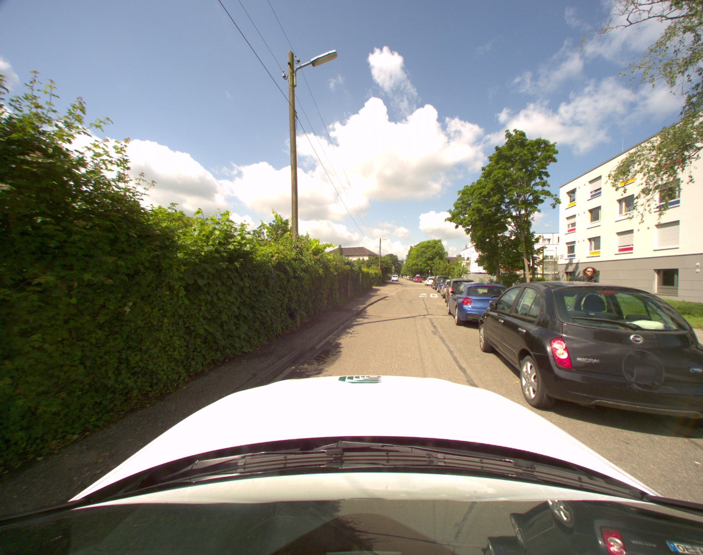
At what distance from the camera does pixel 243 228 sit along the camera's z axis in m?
4.75

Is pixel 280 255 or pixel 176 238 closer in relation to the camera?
pixel 176 238

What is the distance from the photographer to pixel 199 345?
13.0 ft

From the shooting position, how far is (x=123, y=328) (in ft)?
9.23

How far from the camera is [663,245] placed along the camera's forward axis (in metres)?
18.9

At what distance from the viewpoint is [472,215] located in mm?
23644

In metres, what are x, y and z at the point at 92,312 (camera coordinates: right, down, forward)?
(-2.58, 0.35, 2.57)

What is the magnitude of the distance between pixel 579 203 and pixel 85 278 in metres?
36.7

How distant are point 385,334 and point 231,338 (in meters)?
3.98

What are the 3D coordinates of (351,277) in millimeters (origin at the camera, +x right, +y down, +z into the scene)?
(-354, 131, 17285)

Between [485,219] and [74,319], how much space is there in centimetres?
2506

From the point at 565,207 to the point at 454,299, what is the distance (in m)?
29.8

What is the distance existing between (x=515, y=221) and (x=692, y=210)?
32.0 feet

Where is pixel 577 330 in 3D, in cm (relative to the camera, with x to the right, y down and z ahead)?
(243, 59, 288)

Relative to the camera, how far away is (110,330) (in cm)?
272

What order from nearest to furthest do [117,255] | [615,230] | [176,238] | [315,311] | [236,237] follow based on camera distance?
[117,255] < [176,238] < [236,237] < [315,311] < [615,230]

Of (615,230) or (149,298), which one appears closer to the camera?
(149,298)

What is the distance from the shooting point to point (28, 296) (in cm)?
204

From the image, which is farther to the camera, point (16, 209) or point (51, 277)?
point (51, 277)

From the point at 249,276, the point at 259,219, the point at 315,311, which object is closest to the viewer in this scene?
the point at 249,276

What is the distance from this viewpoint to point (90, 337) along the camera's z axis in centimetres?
263

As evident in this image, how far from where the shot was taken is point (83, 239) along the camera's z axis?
233 centimetres

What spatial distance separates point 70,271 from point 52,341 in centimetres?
61
